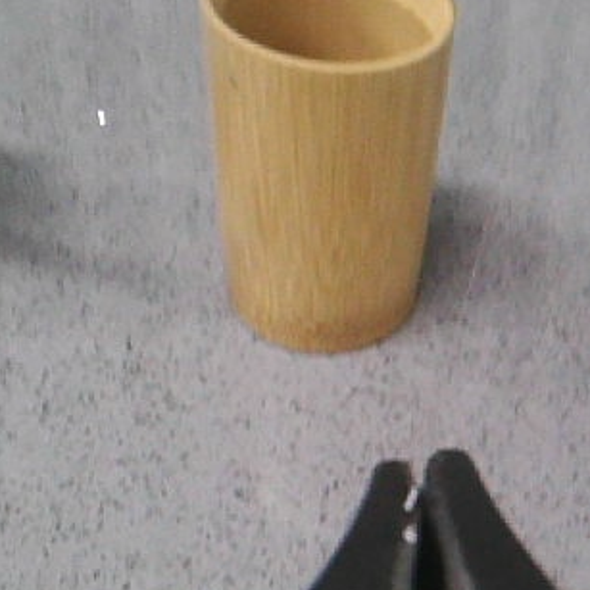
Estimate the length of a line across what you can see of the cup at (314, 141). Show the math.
Real size ≈ 7.2 cm
Opposite edges: (216, 141), (437, 141)
Size in the image = 437 − 216 = 221 px
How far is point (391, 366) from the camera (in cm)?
36.3
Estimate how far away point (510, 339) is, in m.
0.380
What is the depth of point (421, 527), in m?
0.094
